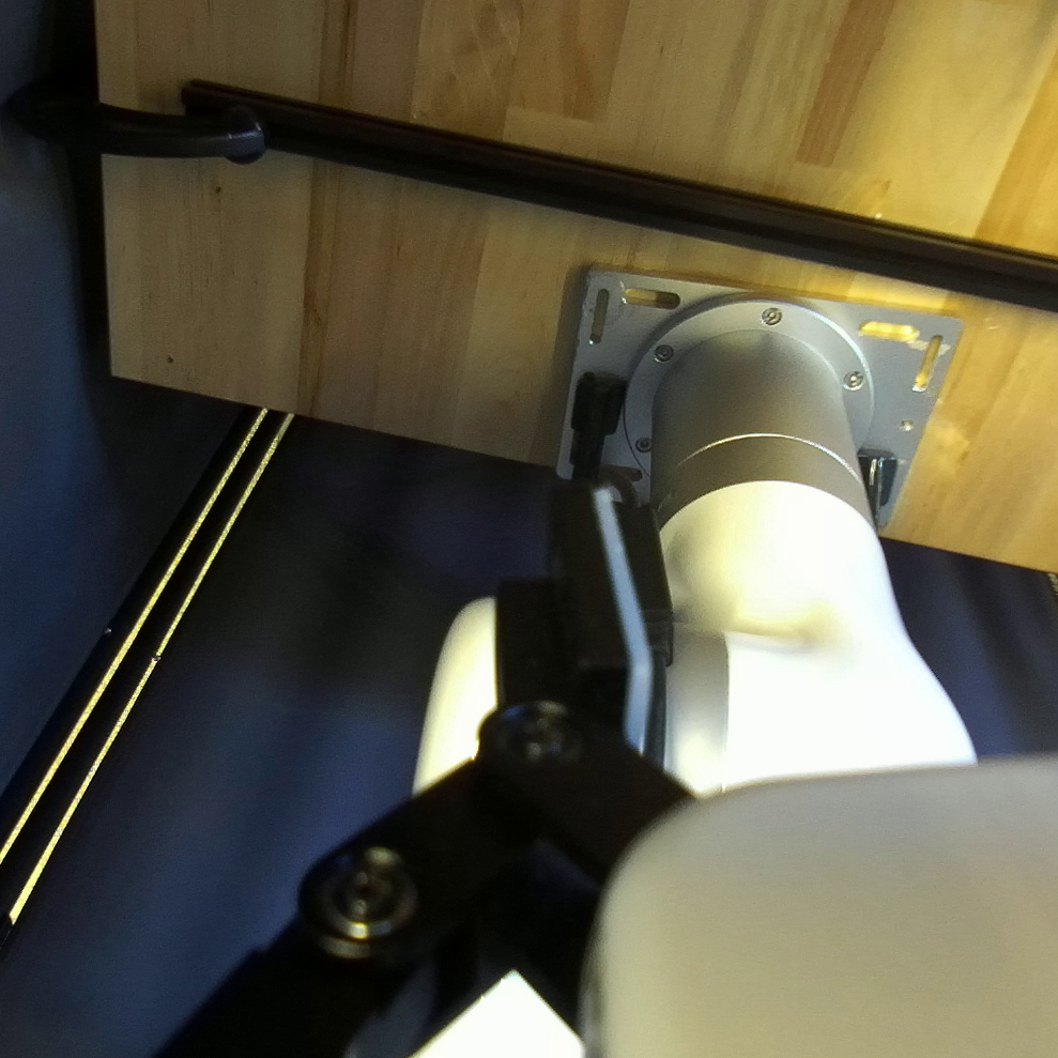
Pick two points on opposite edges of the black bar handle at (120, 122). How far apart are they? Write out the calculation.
Actual span: about 12.0 cm
Opposite edges: (5, 106), (266, 143)
Span in the image = sqrt((266 - 5)^2 + (143 - 106)^2) = 264 px
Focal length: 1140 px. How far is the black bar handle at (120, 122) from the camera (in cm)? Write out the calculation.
Depth = focal length * actual span / span in the image = 1140 * 12.0 / 264 = 51.8 cm
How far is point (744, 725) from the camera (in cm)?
34.5
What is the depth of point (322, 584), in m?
0.898
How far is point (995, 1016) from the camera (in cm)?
6.3
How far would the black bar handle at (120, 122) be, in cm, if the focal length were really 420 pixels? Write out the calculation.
Depth = focal length * actual span / span in the image = 420 * 12.0 / 264 = 19.1 cm
